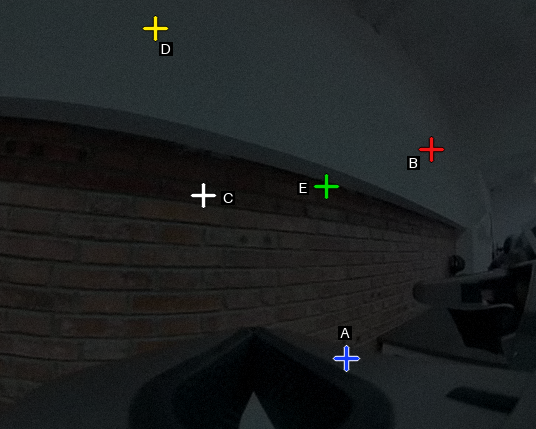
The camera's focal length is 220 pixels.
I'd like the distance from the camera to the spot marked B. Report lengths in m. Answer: Roughly 1.437 m.
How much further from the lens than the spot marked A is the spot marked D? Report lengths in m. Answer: That's about 0.335 m.
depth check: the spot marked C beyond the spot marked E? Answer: no
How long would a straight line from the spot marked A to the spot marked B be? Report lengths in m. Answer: About 1.888 m apart.
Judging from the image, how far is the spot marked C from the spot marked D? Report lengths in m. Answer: Roughly 0.455 m.
